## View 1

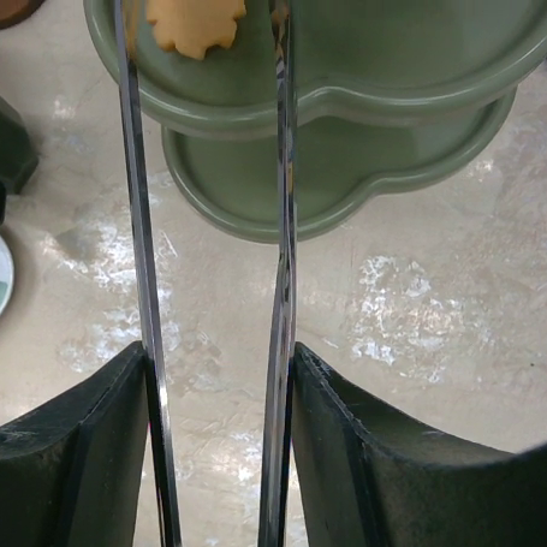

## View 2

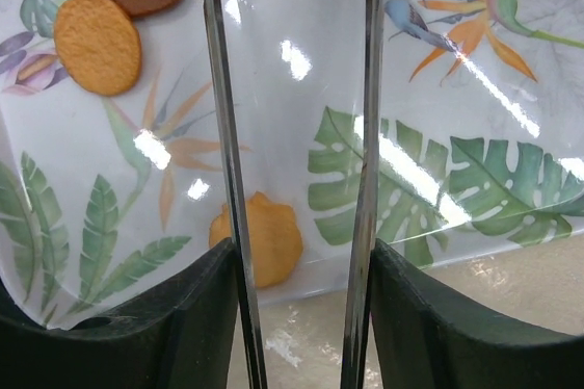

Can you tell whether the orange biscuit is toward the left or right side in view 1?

left

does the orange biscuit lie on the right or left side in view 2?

left

